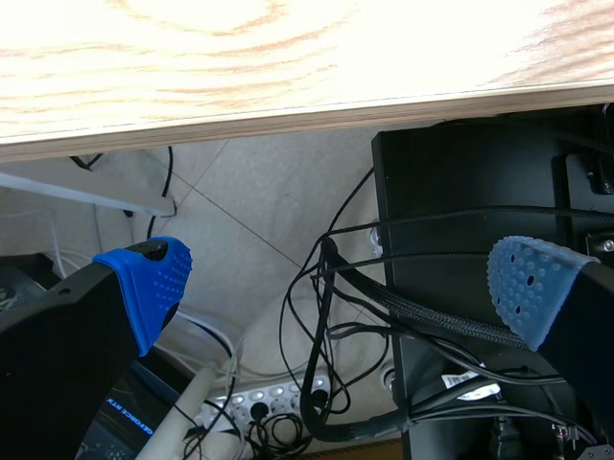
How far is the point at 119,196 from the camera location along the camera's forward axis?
55.4cm

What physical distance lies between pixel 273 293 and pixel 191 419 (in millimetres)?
290

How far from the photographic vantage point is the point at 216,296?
789mm

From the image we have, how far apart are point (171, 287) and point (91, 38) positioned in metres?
0.063

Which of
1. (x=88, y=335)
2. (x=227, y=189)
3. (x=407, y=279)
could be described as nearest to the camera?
(x=88, y=335)

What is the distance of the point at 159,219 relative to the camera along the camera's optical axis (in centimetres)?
78.3

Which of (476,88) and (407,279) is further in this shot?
(407,279)

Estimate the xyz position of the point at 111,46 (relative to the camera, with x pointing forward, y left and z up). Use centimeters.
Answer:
(8.8, 4.7, 4.5)

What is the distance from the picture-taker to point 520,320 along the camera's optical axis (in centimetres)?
9.4

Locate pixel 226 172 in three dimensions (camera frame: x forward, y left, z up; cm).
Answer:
(78.5, 17.4, 13.8)

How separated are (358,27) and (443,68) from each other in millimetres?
23

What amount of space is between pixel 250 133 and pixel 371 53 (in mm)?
37

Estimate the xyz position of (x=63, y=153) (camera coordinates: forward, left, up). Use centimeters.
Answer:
(9.9, 6.6, 2.2)

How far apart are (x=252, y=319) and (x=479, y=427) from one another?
0.543 m

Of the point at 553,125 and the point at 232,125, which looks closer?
the point at 232,125

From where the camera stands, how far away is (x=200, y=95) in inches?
3.49

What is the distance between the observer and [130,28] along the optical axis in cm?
8.8

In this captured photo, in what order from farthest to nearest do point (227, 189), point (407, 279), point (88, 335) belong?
point (227, 189) > point (407, 279) > point (88, 335)

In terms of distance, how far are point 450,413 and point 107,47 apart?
1.078 feet

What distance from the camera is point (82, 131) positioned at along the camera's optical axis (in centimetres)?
8.7

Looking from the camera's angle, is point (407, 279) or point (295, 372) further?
point (295, 372)

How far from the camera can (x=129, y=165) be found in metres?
0.781

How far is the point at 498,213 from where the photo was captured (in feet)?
1.039
